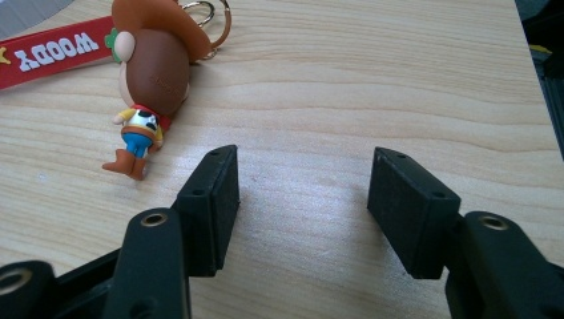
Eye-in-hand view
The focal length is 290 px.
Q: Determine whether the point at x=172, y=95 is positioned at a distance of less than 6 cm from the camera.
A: No
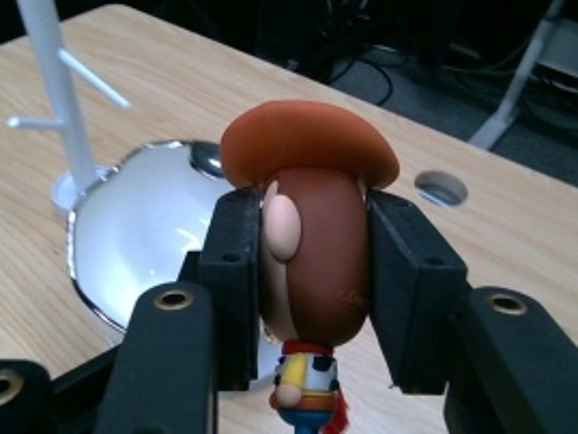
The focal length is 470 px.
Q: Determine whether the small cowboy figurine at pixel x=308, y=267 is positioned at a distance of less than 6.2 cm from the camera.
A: No
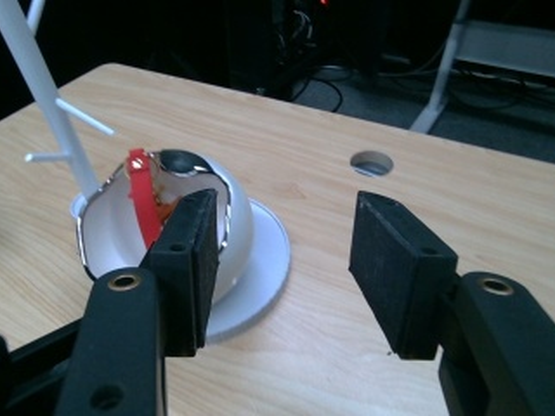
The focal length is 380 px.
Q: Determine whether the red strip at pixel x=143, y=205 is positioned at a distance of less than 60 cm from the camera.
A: Yes
